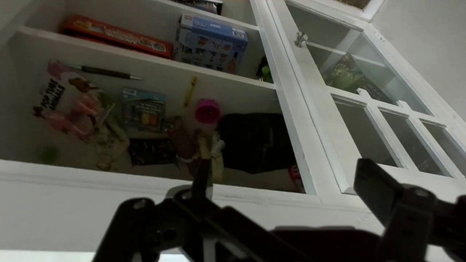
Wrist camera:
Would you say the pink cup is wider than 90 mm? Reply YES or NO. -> NO
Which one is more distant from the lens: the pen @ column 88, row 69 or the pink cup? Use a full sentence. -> Given the pen @ column 88, row 69 and the pink cup, the farther one from the lens is the pink cup.
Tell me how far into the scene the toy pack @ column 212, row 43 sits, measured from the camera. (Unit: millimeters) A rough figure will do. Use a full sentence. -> In camera coordinates, the toy pack @ column 212, row 43 has a depth of 781 mm.
